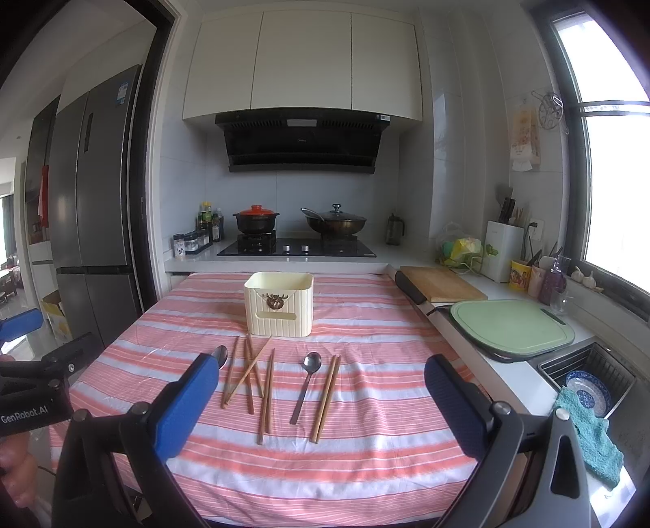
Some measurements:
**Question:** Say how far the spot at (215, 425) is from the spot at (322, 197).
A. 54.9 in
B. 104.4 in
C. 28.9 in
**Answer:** A.

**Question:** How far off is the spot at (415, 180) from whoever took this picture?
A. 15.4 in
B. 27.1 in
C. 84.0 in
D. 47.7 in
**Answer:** D.

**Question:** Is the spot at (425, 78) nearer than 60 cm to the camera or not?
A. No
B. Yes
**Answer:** A.

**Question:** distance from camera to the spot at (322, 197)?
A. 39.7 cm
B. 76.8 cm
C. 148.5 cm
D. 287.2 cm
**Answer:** C.

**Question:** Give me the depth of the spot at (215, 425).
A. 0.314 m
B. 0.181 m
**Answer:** A.

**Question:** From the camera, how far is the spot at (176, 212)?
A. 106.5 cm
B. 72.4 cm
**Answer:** A.

